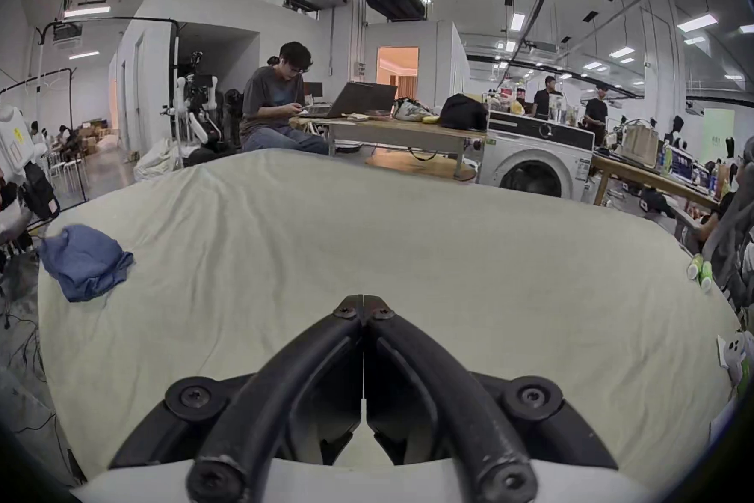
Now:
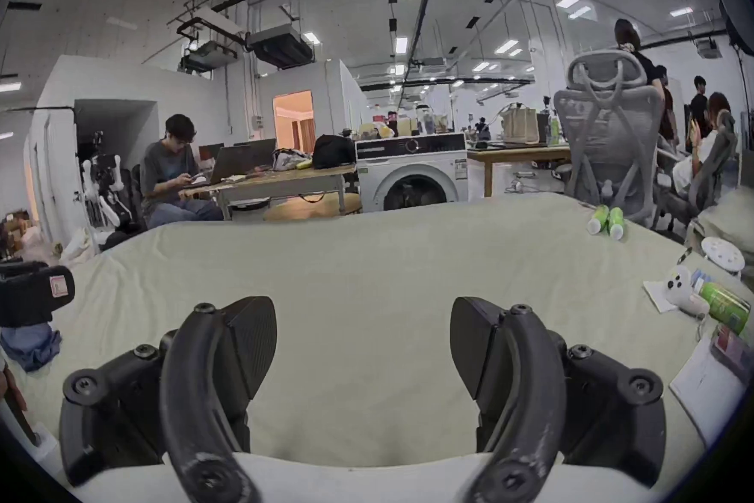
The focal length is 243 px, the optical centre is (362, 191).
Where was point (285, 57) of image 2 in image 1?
[397, 9]
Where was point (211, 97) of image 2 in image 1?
[315, 37]
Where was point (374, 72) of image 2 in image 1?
[481, 43]
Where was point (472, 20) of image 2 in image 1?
[590, 14]
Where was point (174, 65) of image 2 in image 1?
[279, 1]
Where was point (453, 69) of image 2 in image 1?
[563, 60]
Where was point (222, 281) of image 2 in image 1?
[364, 225]
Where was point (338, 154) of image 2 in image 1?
[469, 118]
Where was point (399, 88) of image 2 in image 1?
[504, 66]
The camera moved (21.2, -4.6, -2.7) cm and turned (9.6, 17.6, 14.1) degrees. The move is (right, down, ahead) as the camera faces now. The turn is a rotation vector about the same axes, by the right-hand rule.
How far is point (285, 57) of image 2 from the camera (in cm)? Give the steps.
In image 1: (397, 9)
Lens distortion: too large to triangulate
Depth by eye ≈ 502.8 cm
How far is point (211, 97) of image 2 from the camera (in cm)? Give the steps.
In image 1: (315, 37)
Lens distortion: too large to triangulate
Depth by eye ≈ 503.7 cm
